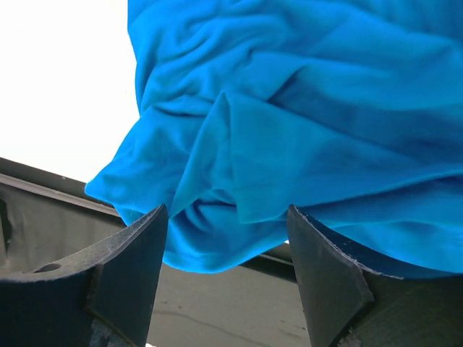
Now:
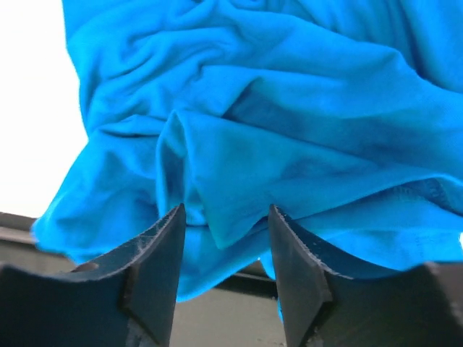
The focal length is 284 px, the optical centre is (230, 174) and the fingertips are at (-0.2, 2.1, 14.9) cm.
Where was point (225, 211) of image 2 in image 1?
[255, 193]
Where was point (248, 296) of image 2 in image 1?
[275, 277]
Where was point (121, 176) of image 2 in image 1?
[165, 150]
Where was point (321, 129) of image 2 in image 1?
[363, 121]
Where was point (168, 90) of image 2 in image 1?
[218, 73]
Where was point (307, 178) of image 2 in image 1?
[342, 168]
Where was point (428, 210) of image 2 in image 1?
out of view
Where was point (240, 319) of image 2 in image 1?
[265, 299]
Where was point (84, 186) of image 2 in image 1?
[133, 154]
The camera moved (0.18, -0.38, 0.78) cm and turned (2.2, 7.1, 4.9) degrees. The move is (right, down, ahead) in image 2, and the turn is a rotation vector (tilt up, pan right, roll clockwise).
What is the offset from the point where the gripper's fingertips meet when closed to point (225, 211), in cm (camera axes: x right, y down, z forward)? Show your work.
Same point in image 1: (255, 193)
Lens distortion: small
Corrected for the turn = (255, 193) rotated by (-2.2, -7.1, -4.9) degrees = (222, 203)
Disparity in y = 203 − 211 = -8 px, too small to triangulate
Depth ≈ 14.7 cm
Right of the camera = (x − centre x) × depth ÷ focal length = (225 − 230) × 14.7 ÷ 284 = -0.3 cm
Down from the camera = (y − centre y) × depth ÷ focal length = (211 − 174) × 14.7 ÷ 284 = 1.9 cm
From the fingertips = (right, down, depth) − fingertips = (-0.3, 1.9, 14.7) − (-0.2, 2.1, 14.9) = (-0.1, -0.2, -0.2) cm
Would the fingertips close on that exact spot? yes
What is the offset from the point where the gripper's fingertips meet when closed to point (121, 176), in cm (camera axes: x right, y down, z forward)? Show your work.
Same point in image 1: (165, 150)
Lens distortion: small
Corrected for the turn = (165, 150) rotated by (-2.2, -7.1, -4.9) degrees = (125, 168)
Disparity in y = 168 − 176 = -8 px, too small to triangulate
Depth ≈ 14.7 cm
Right of the camera = (x − centre x) × depth ÷ focal length = (121 − 230) × 14.7 ÷ 284 = -5.6 cm
Down from the camera = (y − centre y) × depth ÷ focal length = (176 − 174) × 14.7 ÷ 284 = 0.1 cm
From the fingertips = (right, down, depth) − fingertips = (-5.6, 0.1, 14.7) − (-0.2, 2.1, 14.9) = (-5.4, -2.0, -0.2) cm
Would the fingertips close on that exact spot? no
